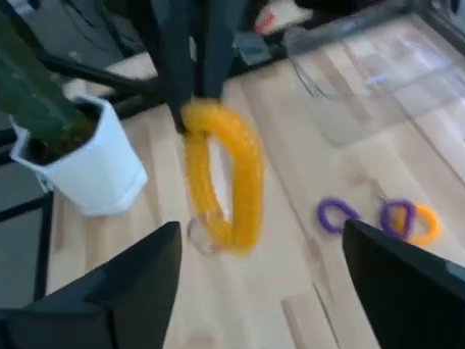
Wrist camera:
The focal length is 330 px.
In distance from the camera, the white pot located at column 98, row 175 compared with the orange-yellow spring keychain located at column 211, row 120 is farther.
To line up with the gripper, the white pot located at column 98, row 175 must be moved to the right in this image.
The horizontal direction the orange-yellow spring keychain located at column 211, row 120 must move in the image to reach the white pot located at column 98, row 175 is left.
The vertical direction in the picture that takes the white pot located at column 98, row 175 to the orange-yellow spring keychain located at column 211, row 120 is up.
